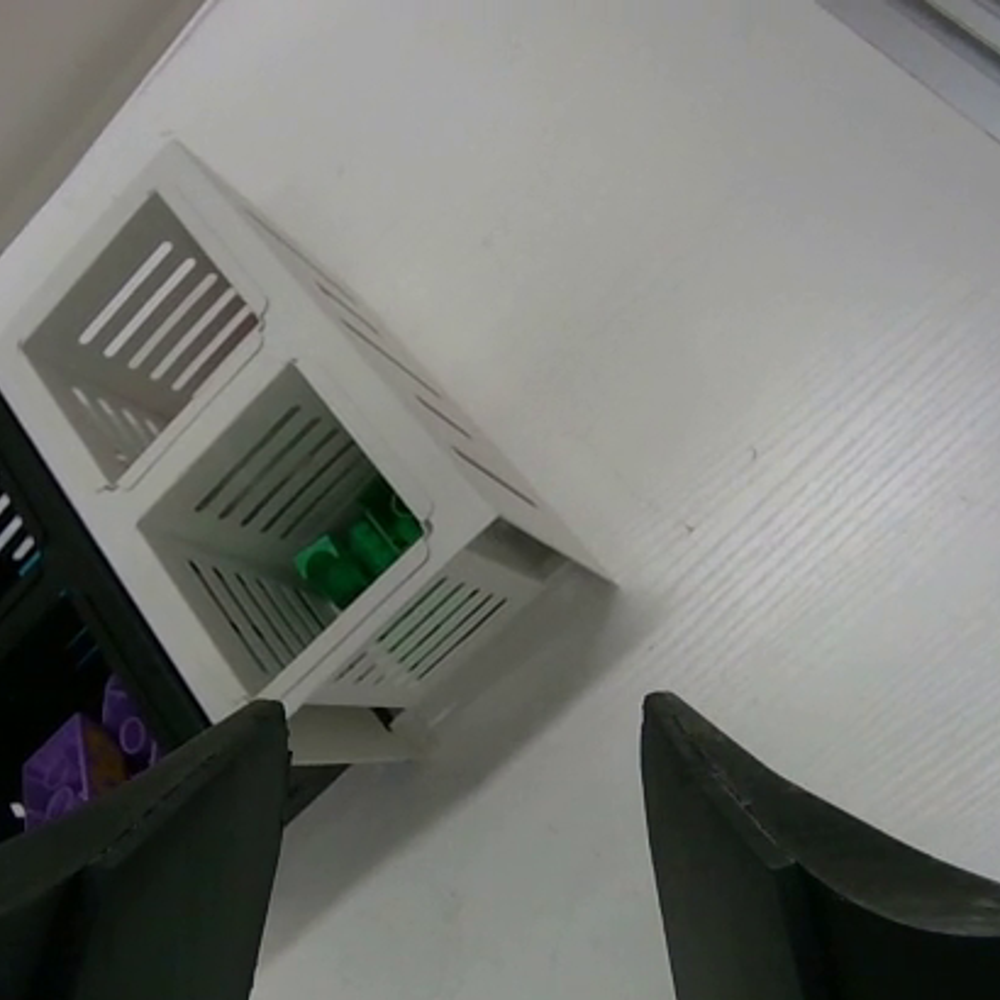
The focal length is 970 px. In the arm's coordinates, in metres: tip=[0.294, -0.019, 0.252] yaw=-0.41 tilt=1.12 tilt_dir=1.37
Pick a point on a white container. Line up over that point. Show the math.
White container: at (262, 384)
Going straight down, the gripper lands at: (733, 757)
Offset right in the picture ≈ -0.112 m
Offset up in the picture ≈ 0.113 m
Picture right, in the arm's axes = (cos(yaw), sin(yaw)) = (cos(-0.41), sin(-0.41)) = (0.917, -0.399)
Picture up, in the arm's axes = (-sin(yaw), cos(yaw)) = (0.399, 0.917)
Move = offset right × picture right + offset up × picture up = -0.112 × (0.917, -0.399) + 0.113 × (0.399, 0.917) = (-0.058, 0.148) m
Target = tip + move = (0.294, -0.019) + (-0.058, 0.148) = (0.236, 0.129) m
Length of the move = √((-0.058)² + 0.148²) = 0.159 m
Lined up already (within 0.02 m)? 0.159 ≥ 0.02, so no
